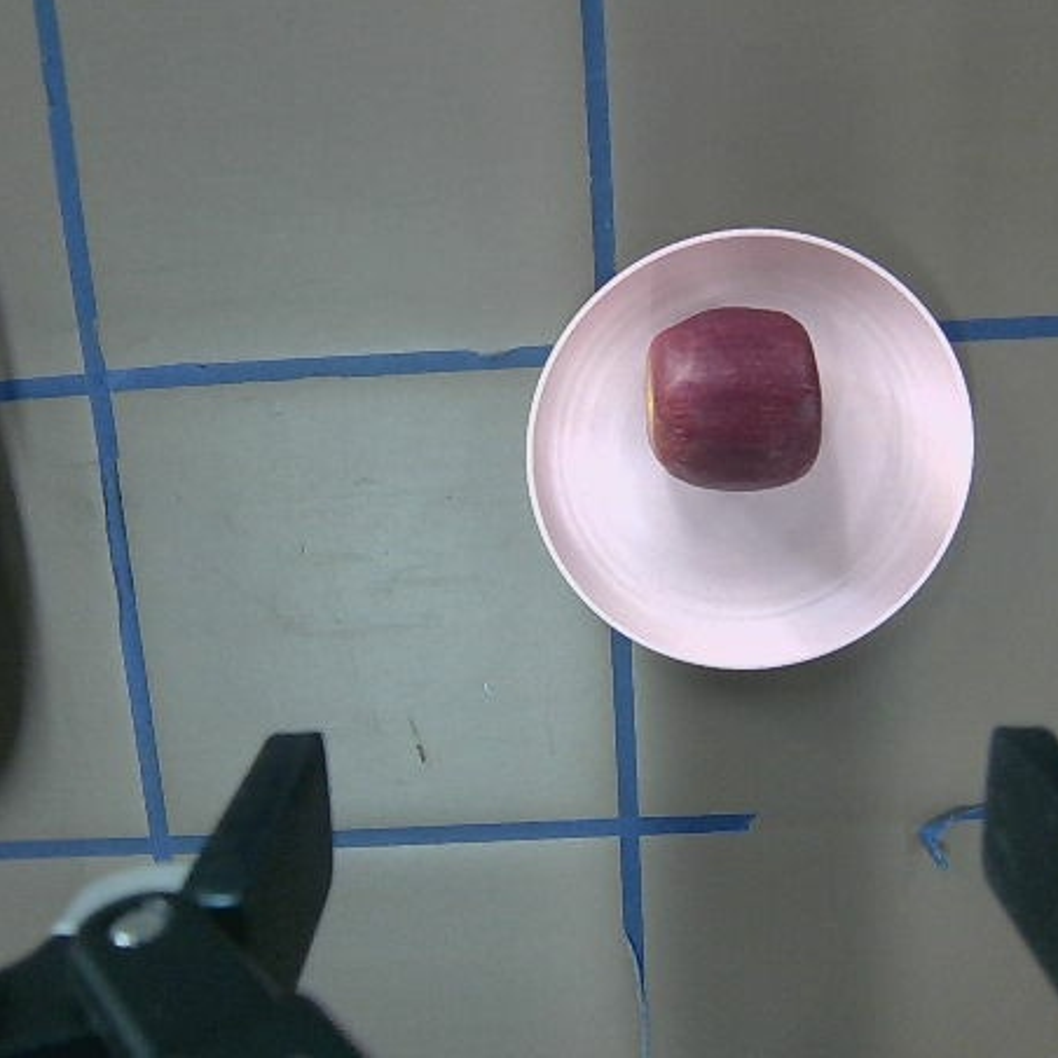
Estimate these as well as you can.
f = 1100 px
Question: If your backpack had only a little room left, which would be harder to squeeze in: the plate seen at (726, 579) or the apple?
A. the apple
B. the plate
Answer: B

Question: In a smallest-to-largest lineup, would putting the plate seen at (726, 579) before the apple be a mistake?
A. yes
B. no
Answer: A

